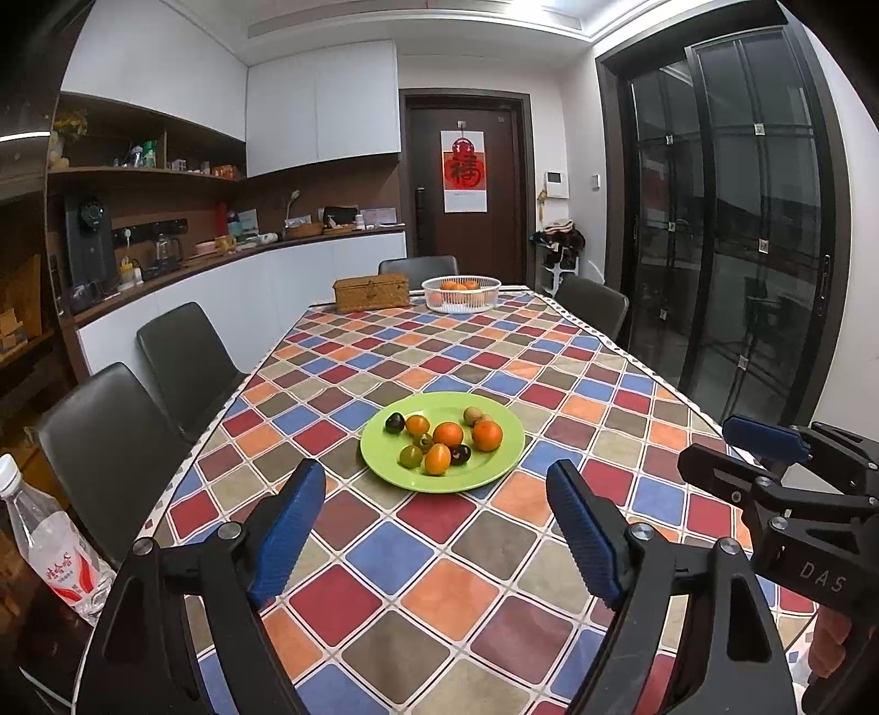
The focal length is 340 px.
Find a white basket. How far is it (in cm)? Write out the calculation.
Pixel: (460, 294)
Opposite edges: (424, 294), (499, 294)
Span in the image = 499 - 424 = 75 px
True span ≈ 23.5 cm
Distance from the camera = focal length * true span / span in the image = 340 * 23.5 / 75 = 106.5 cm
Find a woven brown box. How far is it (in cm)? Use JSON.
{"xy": [372, 294], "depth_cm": 107.4}
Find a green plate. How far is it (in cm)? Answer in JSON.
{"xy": [494, 473], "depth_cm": 37.0}
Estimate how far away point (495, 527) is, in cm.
32.0
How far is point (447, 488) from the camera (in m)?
0.351
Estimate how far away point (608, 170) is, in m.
1.558
